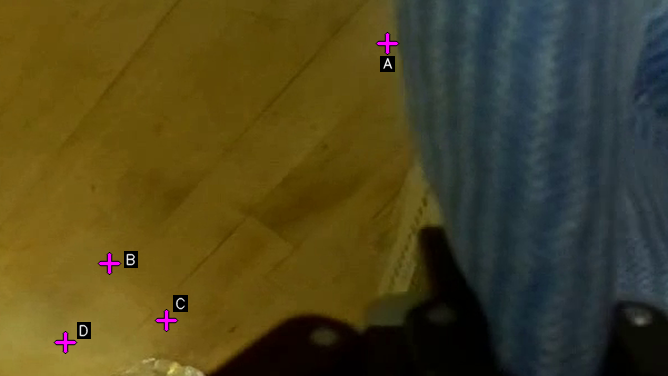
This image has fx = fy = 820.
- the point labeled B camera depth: 329 millimeters.
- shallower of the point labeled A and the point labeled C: The point labeled A.
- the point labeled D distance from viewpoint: 351 millimeters.
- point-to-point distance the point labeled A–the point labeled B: 144 millimeters.
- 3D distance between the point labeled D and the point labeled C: 47 millimeters.
